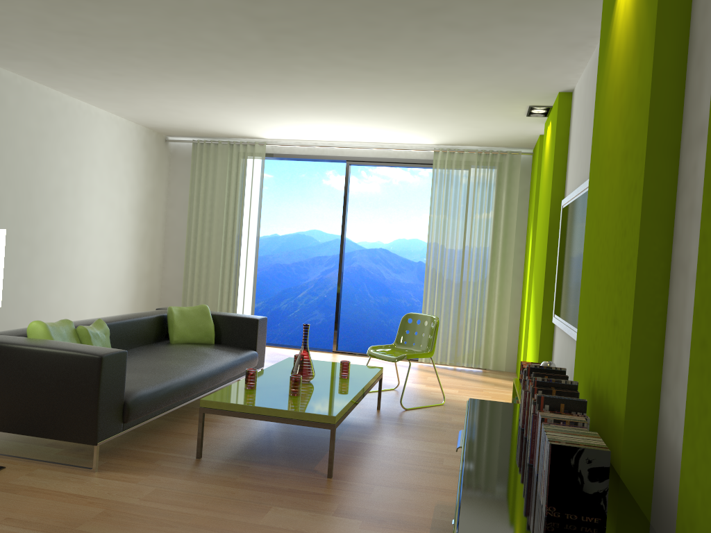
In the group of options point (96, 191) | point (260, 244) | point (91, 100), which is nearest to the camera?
point (91, 100)

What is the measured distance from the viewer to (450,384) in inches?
249

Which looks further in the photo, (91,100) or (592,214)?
(91,100)

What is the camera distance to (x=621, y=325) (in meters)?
2.15

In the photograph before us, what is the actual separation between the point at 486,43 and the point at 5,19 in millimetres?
3166

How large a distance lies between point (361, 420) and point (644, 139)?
320cm

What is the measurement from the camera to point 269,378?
4.28m

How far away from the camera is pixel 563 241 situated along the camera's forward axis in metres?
4.43

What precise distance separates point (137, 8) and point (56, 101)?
9.09ft

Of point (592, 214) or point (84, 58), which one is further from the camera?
point (84, 58)

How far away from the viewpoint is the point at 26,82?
5.60m

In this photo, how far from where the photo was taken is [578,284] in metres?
3.62

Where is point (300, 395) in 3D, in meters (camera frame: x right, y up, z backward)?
(-0.34, -0.80, -3.82)

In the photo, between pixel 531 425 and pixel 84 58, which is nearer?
pixel 531 425

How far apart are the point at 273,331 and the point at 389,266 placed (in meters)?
2.98

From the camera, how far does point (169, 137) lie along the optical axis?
8132 mm

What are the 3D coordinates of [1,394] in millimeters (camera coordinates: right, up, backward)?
(-1915, -692, -3326)

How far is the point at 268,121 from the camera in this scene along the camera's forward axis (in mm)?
6721

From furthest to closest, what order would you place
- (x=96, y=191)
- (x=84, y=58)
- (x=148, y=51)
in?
(x=96, y=191), (x=84, y=58), (x=148, y=51)

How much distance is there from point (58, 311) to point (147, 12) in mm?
3646

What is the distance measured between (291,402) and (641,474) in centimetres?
210

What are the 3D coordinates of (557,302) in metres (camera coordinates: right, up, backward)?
(1.48, -0.26, -4.52)

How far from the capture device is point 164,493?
304cm
